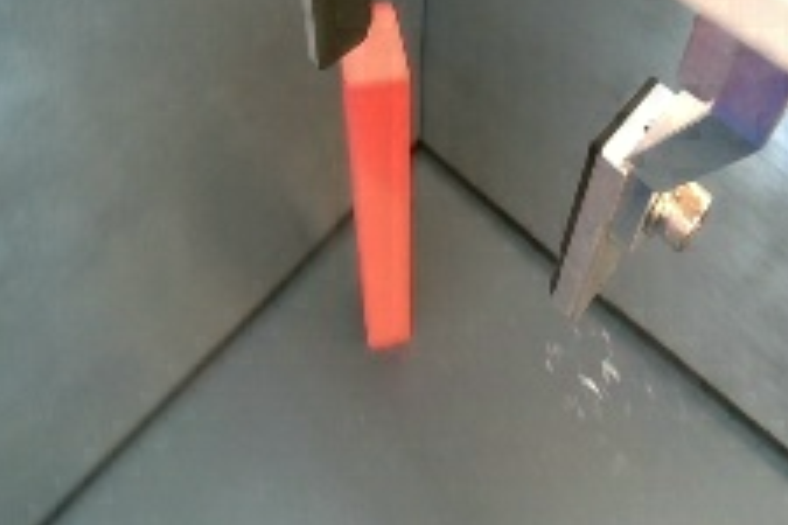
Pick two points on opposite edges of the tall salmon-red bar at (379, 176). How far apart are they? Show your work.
Physical size ≈ 2.6 cm
Opposite edges: (353, 177), (409, 176)
Apparent size = sqrt((409 - 353)^2 + (177 - 176)^2) = 56 px
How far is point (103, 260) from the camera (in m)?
0.294
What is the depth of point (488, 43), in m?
0.384
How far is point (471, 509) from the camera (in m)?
0.291
